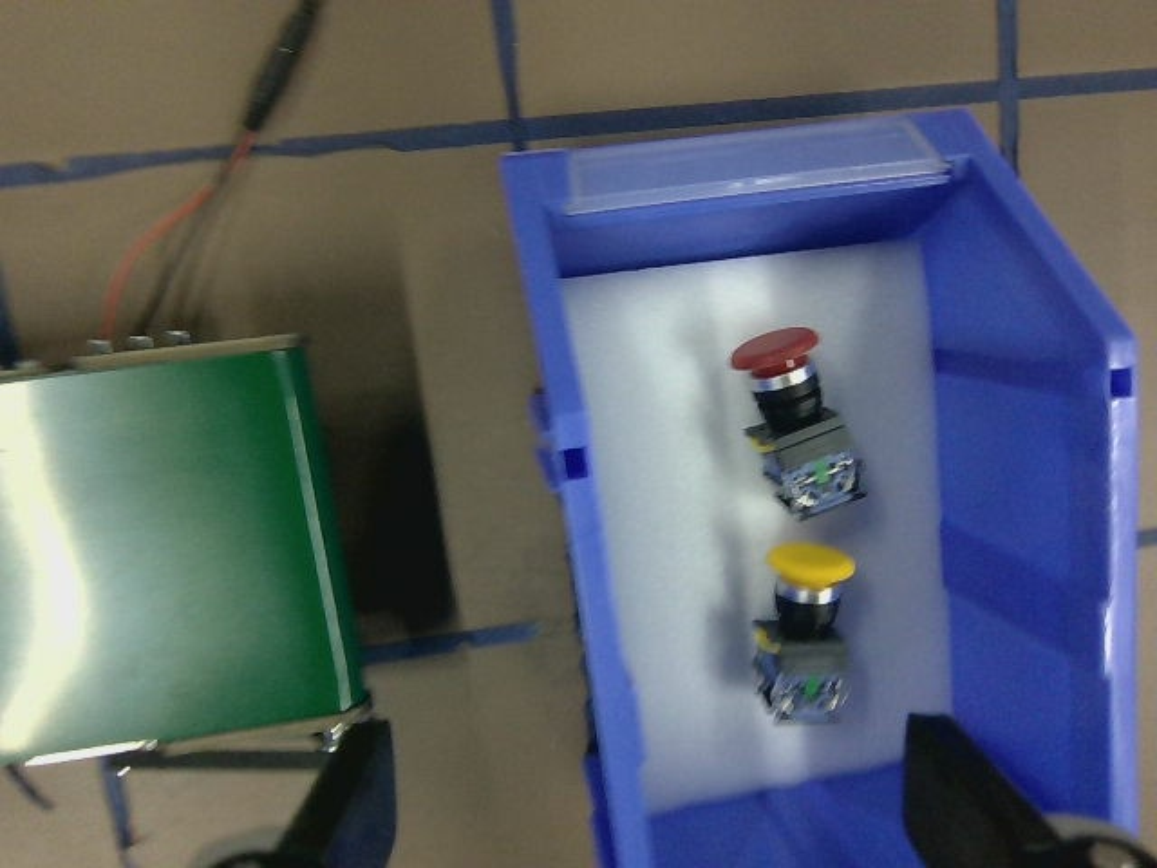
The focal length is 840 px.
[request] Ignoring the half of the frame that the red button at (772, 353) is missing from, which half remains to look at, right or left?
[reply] Right
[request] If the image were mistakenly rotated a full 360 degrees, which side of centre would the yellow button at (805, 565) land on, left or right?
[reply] Right
